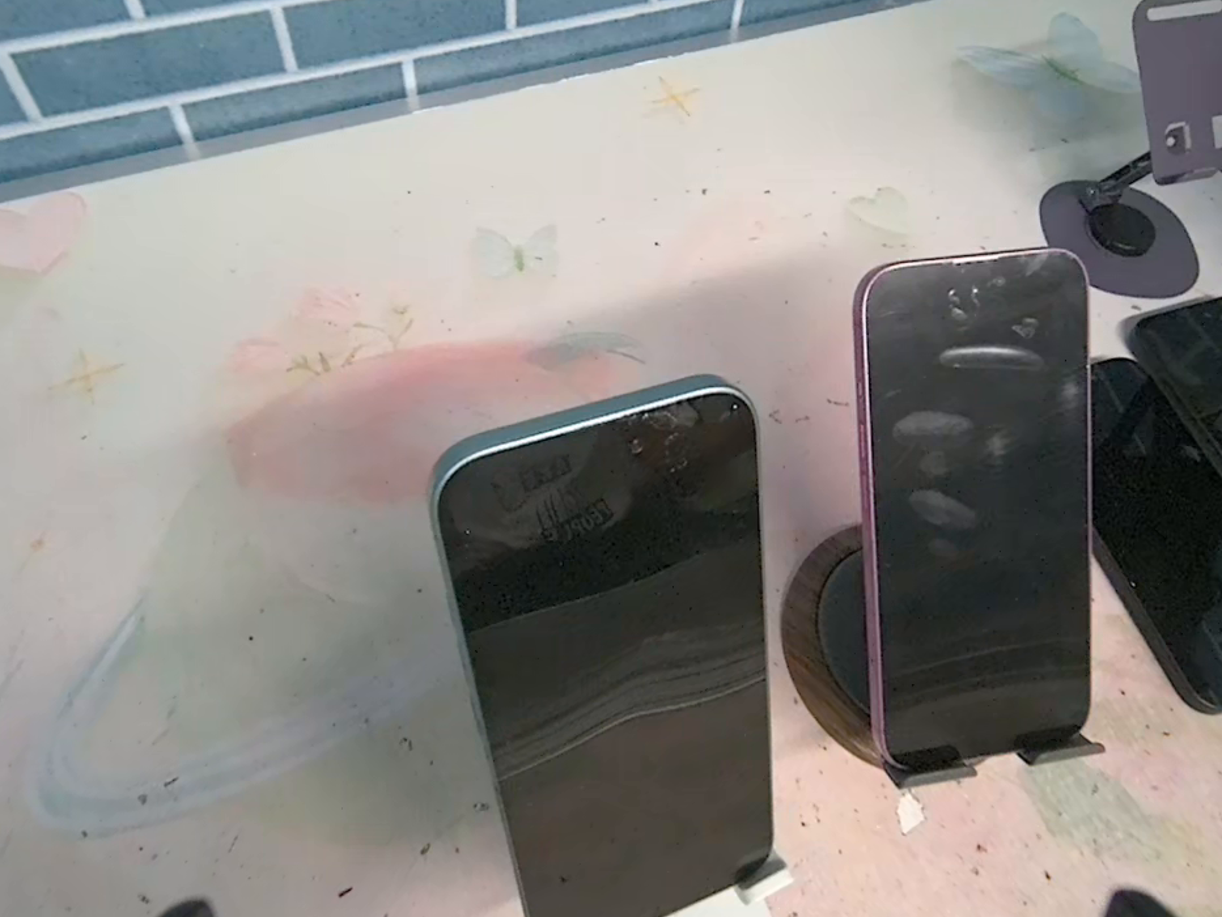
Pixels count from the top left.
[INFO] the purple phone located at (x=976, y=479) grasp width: 3 inches.
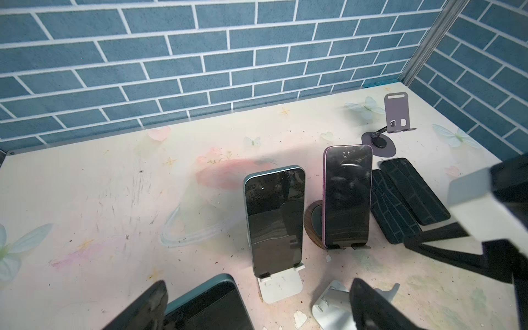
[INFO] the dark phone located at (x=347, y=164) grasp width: 3 inches.
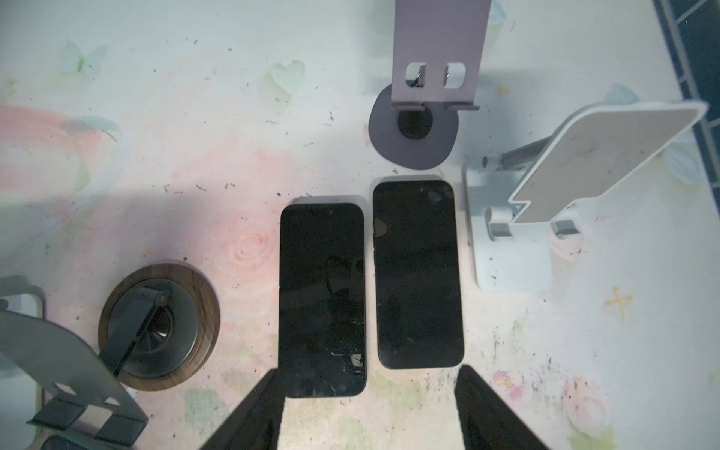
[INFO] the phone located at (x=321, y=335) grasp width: 3 inches.
